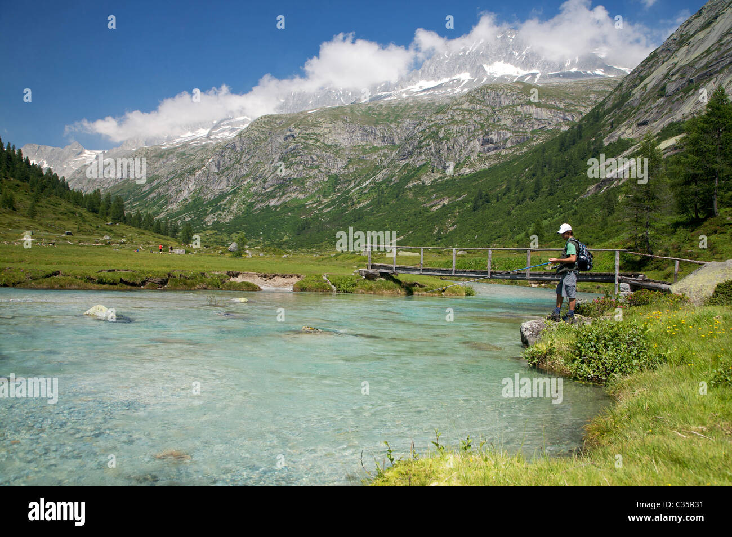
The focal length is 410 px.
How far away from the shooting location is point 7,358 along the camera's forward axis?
11.9 m

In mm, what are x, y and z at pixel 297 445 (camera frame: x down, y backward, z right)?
(3208, -7434, -1239)

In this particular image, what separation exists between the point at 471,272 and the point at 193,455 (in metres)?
31.5

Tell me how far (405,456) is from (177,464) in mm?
3643

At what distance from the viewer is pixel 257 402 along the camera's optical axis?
9.66 metres

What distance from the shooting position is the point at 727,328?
388 inches

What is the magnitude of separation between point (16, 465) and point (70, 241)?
77.1 metres

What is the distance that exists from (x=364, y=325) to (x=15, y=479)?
16.4 metres

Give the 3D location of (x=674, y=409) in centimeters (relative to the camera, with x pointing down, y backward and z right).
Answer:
(230, -669, 502)

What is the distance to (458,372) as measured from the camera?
12656 mm

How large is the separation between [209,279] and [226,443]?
30.8 m

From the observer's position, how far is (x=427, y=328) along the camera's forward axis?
21.2 m

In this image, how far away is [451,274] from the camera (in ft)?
119

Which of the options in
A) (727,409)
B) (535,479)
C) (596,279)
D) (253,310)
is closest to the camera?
(535,479)

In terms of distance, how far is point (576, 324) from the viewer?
13977mm

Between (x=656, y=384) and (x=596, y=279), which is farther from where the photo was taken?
(x=596, y=279)

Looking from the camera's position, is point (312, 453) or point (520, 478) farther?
point (312, 453)

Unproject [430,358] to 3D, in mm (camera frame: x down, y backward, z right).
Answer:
(3199, -14617, 2297)

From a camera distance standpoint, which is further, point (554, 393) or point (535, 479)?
point (554, 393)

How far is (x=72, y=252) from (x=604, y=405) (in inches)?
2034

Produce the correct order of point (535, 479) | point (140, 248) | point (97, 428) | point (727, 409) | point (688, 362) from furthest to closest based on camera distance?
point (140, 248) > point (688, 362) > point (97, 428) > point (727, 409) > point (535, 479)

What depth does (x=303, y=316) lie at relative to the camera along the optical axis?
2381 centimetres
